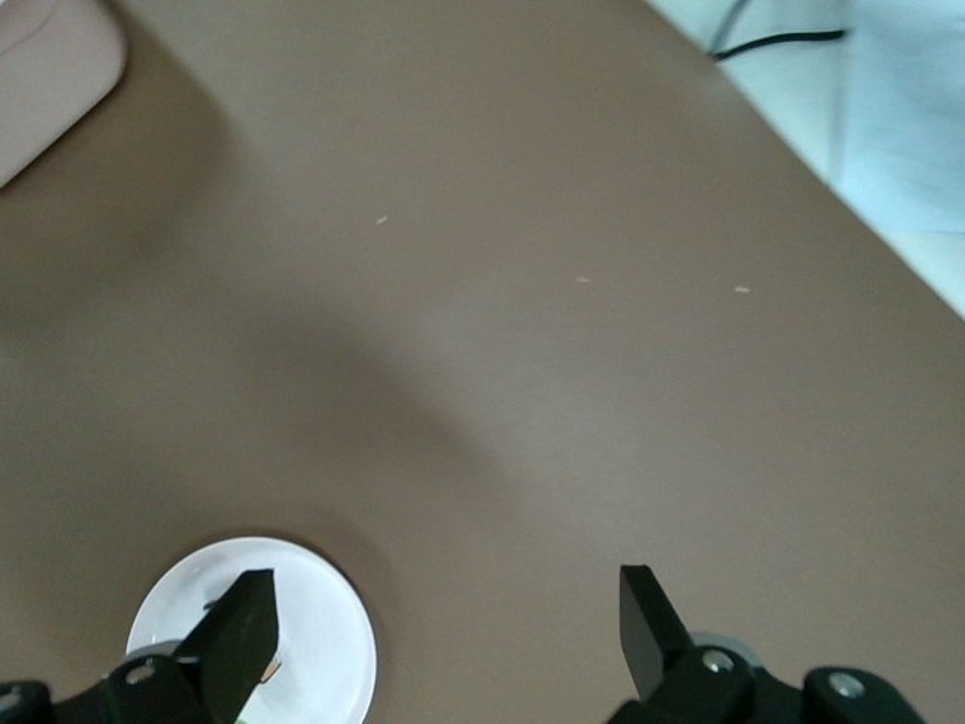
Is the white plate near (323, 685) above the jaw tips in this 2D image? no
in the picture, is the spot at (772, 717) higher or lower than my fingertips lower
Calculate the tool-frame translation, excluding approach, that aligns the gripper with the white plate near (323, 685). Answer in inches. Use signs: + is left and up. [+4.3, -8.3]
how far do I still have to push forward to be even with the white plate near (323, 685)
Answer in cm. 24.7
